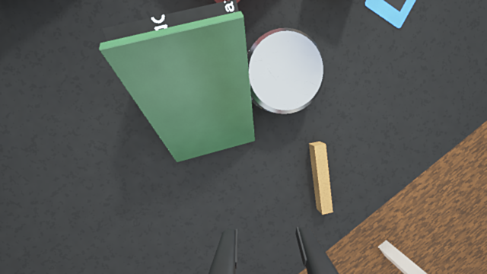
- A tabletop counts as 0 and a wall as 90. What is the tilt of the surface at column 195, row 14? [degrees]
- approximately 0 degrees
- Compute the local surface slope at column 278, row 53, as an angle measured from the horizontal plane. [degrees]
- approximately 0 degrees
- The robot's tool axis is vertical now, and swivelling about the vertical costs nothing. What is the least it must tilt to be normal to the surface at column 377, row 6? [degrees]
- approximately 0 degrees
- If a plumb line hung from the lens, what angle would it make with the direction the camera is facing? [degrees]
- approximately 12 degrees
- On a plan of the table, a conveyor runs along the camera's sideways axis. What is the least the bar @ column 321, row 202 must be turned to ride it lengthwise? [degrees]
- approximately 80 degrees
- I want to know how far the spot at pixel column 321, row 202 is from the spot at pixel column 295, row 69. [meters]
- approximately 0.163 m
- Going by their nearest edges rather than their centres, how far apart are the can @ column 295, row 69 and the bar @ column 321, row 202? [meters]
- approximately 0.049 m
